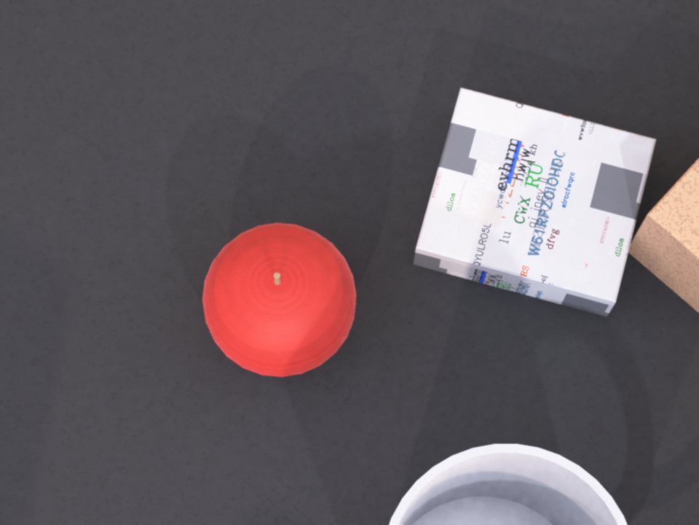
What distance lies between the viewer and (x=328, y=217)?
2.577 ft

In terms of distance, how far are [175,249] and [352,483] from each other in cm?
12.3

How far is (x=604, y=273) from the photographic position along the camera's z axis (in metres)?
0.752

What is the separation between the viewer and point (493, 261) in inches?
29.66

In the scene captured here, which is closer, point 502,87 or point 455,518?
point 455,518

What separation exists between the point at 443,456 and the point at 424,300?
65 mm

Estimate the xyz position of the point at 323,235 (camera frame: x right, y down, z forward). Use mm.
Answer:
(-11, -11, 783)

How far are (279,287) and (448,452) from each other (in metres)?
0.104

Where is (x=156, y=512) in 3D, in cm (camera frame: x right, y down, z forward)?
(-7.8, 10.1, 75.3)

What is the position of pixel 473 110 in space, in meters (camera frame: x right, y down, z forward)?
(0.051, -0.062, 0.770)

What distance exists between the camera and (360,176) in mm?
790

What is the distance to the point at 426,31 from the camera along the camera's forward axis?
2.649 feet

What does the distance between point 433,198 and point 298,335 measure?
3.36 inches

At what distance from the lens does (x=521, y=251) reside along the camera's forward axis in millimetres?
754

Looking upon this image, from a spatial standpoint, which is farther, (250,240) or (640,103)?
(640,103)

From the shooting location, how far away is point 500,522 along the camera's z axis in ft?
2.457

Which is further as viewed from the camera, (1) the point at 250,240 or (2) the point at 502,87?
(2) the point at 502,87

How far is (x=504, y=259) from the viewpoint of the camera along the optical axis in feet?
2.472

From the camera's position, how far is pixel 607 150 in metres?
0.766

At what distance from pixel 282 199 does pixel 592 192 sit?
130 millimetres

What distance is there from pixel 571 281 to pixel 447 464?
0.136 meters
